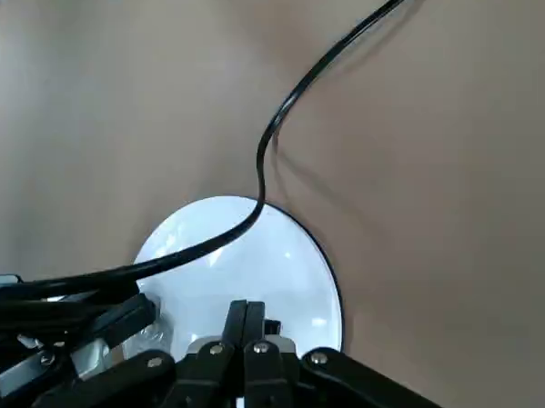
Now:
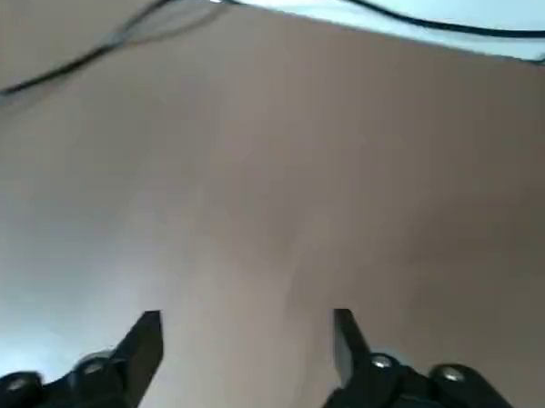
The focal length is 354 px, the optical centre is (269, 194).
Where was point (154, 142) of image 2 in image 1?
out of view
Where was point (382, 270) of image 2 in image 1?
out of view
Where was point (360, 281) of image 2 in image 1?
out of view
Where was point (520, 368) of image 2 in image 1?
out of view
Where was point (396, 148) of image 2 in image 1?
out of view
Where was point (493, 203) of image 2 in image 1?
out of view
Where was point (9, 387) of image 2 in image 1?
on the gripper
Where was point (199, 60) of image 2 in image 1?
out of view
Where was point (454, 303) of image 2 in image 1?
out of view
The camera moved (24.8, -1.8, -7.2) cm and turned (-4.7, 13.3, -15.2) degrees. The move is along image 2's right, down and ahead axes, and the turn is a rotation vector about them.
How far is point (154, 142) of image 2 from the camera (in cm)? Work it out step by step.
Match in image 1: out of view, so can't triangulate
Depth by eye ≈ 25.2 cm
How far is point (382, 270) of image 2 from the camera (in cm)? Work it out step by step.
Match in image 1: out of view, so can't triangulate
Depth by eye ≈ 21.7 cm
